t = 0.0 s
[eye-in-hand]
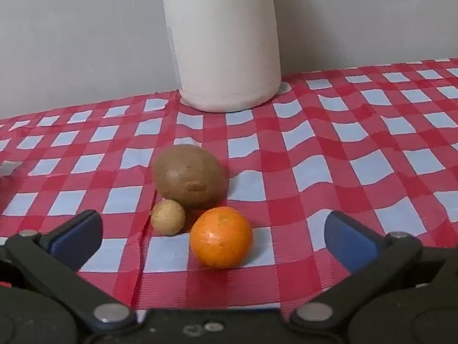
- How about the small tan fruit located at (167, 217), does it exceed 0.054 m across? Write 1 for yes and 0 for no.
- 0
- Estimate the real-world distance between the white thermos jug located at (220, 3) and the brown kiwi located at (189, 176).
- about 0.184 m
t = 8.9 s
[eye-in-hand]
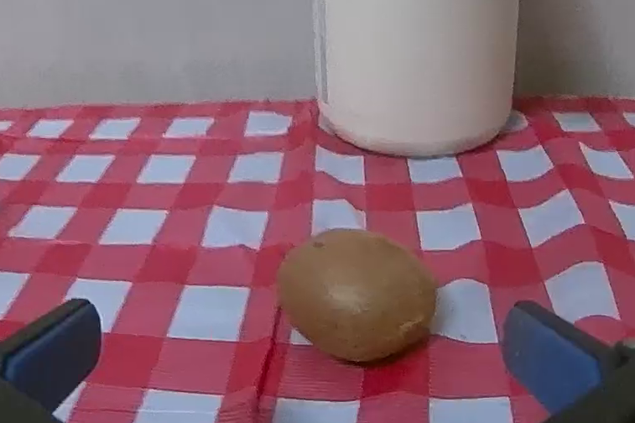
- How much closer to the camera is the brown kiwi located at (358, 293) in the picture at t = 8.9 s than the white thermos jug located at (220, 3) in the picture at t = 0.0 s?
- 0.115 m
